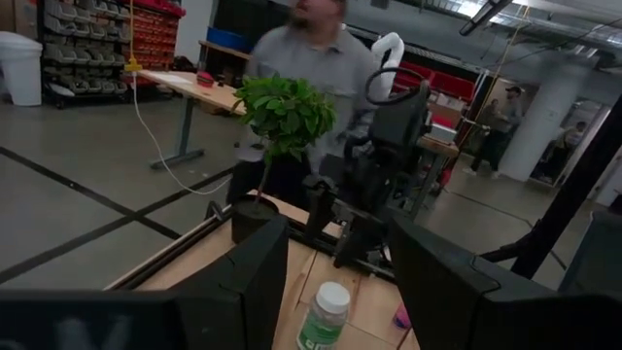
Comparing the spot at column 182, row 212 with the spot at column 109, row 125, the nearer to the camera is the spot at column 182, row 212.
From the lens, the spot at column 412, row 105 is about 0.39 m away.
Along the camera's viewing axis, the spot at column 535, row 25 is 4.04 m out.
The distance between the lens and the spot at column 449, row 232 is 2.97 m.
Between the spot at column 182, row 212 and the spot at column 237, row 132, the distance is 2.09 m.
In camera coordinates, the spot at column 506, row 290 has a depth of 0.06 m.
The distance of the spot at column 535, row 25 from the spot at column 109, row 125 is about 5.21 m.
